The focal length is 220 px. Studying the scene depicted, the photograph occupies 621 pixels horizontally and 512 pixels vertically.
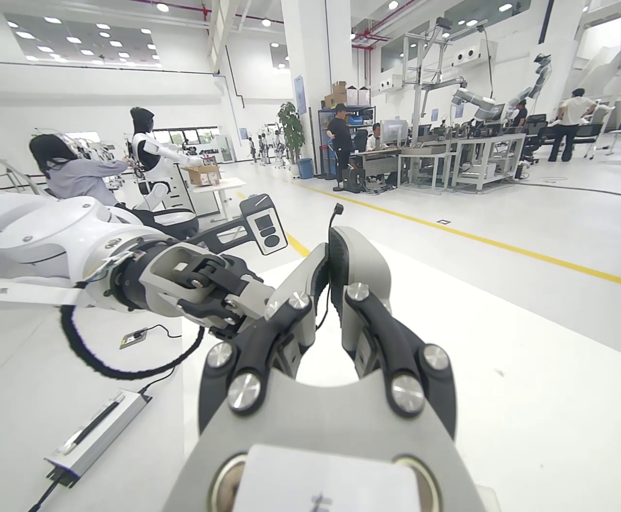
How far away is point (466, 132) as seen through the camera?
344.7 centimetres

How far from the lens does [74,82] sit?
4470 mm

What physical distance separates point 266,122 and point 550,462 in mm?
6861

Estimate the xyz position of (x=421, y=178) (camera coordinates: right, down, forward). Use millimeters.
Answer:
(1754, -1158, 4097)

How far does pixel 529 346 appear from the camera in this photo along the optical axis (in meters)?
0.358

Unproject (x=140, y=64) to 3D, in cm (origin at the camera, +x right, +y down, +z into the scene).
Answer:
(-439.1, -408.1, 503.8)

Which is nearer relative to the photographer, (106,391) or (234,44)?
(106,391)

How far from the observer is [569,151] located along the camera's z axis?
4137 millimetres

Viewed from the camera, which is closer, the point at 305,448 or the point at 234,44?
the point at 305,448

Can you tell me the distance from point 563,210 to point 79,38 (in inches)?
354.85

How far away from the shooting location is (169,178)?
2626mm

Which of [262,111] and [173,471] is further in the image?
[262,111]

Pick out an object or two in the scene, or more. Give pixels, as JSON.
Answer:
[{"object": "thin black plastic zip tie", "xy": [337, 208]}]

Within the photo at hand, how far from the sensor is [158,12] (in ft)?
15.866

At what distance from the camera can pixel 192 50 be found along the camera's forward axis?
5.331 meters

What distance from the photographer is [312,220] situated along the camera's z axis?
9.486ft

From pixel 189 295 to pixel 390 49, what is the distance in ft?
24.676

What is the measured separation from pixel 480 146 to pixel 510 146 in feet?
1.779
